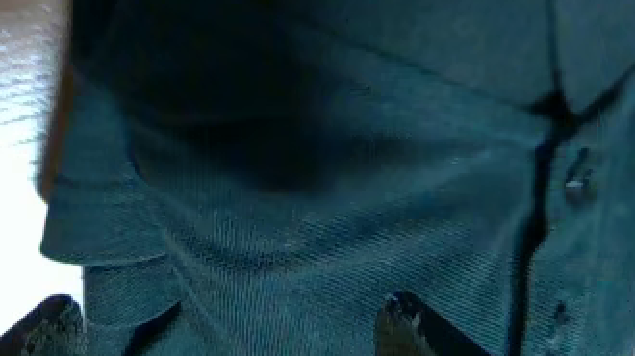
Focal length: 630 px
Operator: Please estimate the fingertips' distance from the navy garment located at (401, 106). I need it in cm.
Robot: 6 cm
